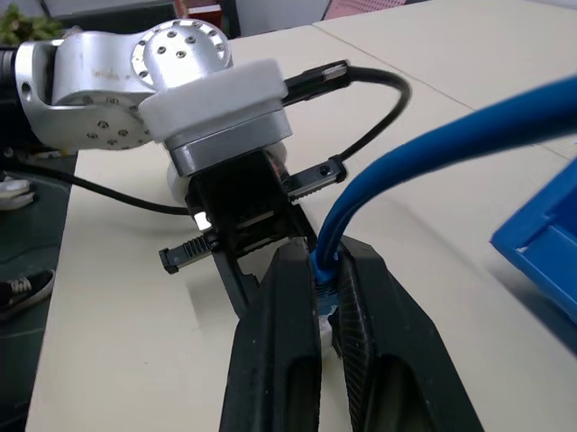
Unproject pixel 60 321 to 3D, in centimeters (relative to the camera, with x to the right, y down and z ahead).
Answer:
(-13.2, 6.3, 20.8)

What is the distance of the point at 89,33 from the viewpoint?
0.592 ft

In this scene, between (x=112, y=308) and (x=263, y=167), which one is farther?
(x=112, y=308)

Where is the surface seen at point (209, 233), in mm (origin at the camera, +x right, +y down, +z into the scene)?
(-35, 8, 167)

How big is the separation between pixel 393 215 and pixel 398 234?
0.060 ft

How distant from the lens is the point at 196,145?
0.407 ft

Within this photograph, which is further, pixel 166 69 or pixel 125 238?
pixel 125 238

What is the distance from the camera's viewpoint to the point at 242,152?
0.417 ft

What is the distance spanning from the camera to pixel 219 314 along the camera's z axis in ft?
0.662

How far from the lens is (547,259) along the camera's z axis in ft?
0.543

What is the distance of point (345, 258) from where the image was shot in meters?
0.080

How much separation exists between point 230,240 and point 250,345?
0.106 meters

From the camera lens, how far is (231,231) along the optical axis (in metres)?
0.162

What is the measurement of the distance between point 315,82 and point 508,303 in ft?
0.517

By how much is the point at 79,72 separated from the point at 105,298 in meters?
0.130

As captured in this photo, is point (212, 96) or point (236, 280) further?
point (236, 280)

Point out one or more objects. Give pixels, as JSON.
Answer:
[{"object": "blue cable", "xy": [433, 153]}]

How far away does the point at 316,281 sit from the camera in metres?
0.089
